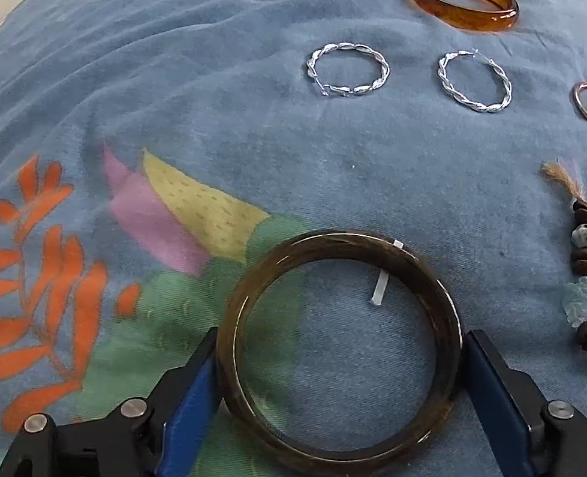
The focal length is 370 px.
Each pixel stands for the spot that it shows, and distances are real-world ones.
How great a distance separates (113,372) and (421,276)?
0.105 m

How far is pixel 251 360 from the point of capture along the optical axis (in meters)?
0.106

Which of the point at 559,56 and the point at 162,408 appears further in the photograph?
the point at 559,56

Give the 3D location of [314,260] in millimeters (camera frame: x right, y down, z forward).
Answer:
(7, 7, 120)

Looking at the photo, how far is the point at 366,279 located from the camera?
11.5cm

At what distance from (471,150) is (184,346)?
0.130 meters

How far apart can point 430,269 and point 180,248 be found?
0.276ft

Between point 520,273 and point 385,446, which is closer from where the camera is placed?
point 385,446

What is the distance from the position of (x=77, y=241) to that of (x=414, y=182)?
135mm

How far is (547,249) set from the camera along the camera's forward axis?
0.370 feet

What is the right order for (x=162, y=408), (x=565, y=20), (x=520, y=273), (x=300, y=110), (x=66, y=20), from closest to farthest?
(x=162, y=408), (x=520, y=273), (x=300, y=110), (x=565, y=20), (x=66, y=20)

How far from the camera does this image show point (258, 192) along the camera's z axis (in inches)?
5.25

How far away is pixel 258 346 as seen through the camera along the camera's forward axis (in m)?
0.108

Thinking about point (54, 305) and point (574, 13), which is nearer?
point (54, 305)

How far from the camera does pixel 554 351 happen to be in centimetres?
9.5

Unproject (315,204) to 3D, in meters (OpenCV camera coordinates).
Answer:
(0.007, -0.012, 0.129)

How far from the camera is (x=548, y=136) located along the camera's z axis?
0.138 meters

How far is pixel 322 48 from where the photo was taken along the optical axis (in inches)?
6.77

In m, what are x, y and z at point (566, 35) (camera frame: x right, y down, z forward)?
(0.191, -0.150, 0.182)

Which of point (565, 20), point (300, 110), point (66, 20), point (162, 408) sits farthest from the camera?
point (66, 20)

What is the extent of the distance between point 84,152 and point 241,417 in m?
0.140

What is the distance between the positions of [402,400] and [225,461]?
2.15 inches

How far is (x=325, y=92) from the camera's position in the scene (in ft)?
0.510
